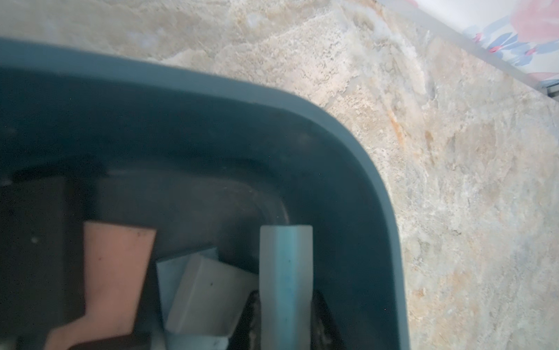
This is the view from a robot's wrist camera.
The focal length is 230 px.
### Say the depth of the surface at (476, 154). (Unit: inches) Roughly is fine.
approx. 10 inches

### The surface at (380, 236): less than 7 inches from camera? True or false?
true

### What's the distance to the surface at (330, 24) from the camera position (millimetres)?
approx. 166 millimetres

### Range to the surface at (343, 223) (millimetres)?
approx. 96 millimetres

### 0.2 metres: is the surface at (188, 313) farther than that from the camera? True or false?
false

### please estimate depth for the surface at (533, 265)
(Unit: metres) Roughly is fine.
approx. 0.28 metres

